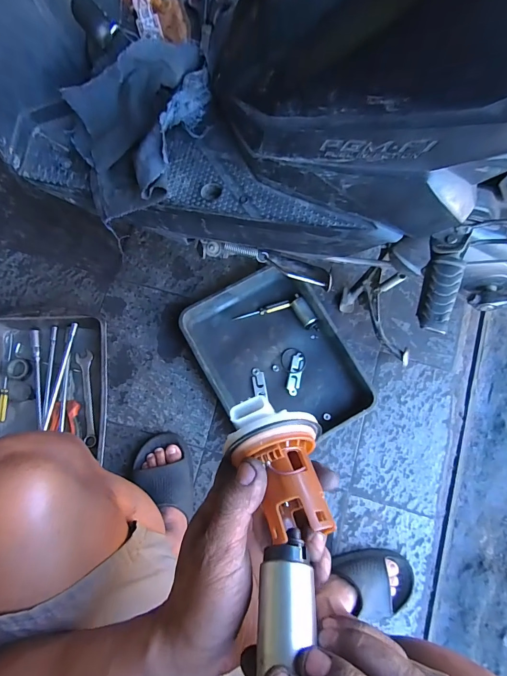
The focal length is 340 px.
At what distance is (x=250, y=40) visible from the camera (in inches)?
14.69

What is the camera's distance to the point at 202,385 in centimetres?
69.2

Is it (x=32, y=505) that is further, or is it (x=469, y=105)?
(x=469, y=105)

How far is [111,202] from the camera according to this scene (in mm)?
465

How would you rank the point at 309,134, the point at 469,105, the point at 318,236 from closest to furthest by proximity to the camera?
the point at 469,105, the point at 309,134, the point at 318,236

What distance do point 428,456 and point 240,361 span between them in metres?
0.427

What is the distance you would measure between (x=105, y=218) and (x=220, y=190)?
16.4cm

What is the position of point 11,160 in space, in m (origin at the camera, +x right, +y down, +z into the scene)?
(-0.334, -0.237, 0.480)

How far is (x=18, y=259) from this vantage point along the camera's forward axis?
0.745 m

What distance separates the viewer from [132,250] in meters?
0.768

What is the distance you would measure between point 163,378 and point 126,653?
1.739ft

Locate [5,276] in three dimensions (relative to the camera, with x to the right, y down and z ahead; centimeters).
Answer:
(-54.2, -12.8, 73.0)

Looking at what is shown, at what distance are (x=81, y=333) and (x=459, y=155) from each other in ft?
2.184

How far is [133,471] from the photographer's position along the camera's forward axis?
0.607m

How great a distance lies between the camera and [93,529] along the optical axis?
0.261m

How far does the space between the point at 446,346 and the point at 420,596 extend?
49.9cm

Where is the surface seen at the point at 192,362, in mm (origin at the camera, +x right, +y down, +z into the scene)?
(-132, 58, 706)

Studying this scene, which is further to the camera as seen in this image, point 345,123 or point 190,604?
point 345,123

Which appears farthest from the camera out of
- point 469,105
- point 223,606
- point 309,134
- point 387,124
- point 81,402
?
point 81,402

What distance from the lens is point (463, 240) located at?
1.207ft

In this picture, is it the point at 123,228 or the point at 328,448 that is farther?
the point at 123,228

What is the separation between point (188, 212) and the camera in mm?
450

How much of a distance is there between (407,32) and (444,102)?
0.054m
